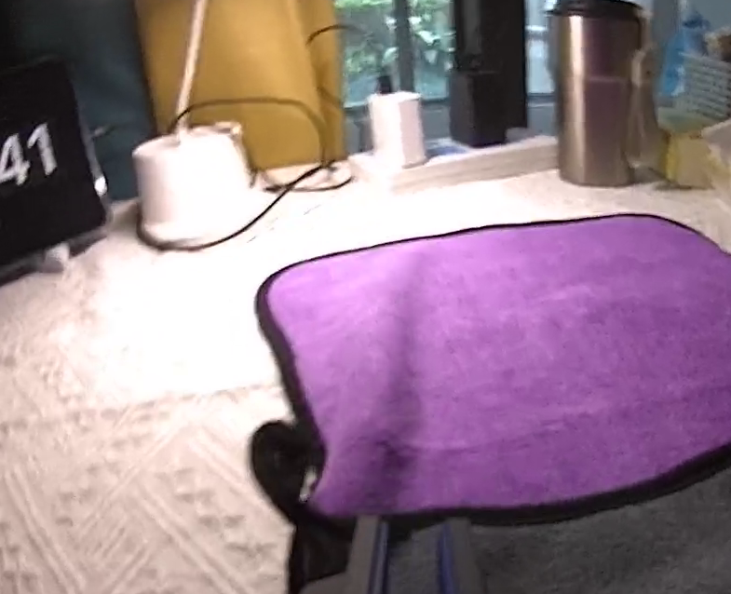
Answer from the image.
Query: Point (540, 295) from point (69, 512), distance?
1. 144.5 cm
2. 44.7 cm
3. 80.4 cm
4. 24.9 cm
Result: 4
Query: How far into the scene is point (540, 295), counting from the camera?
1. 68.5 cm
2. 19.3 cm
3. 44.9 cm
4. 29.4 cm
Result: 4
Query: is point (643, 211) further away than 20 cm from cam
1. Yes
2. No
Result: 1
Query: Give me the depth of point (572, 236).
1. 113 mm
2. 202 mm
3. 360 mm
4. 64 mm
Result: 3
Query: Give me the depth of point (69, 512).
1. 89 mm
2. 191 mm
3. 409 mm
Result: 2
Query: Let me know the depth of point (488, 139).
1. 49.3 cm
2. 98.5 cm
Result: 1
